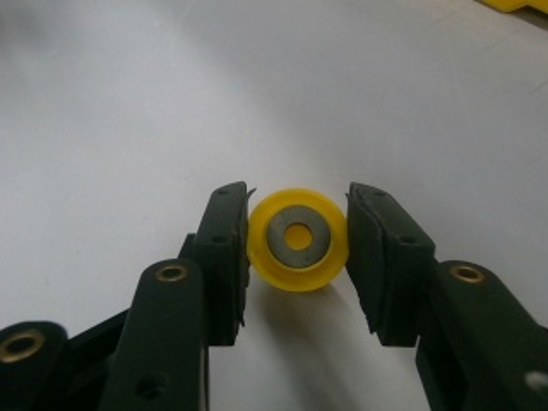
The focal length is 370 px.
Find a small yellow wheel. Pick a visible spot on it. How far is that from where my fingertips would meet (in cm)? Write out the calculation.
Where the fingertips would meet: at (297, 227), depth ≈ 11.2 cm
Small yellow wheel: at (297, 249), depth ≈ 9.0 cm
Forward = object depth − fingertip depth = 9.0 − 11.2 = -2.2 cm
Right of the fingertips ≈ -0.2 cm
Down from the fingertips ≈ 0.4 cm
Total distance = √(forward² + right² + down²) = √((-2.2)² + (-0.2)² + 0.4²) = 2.2 cm
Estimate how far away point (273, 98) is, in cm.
16.7
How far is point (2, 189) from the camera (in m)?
0.145
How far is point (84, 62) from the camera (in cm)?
18.7
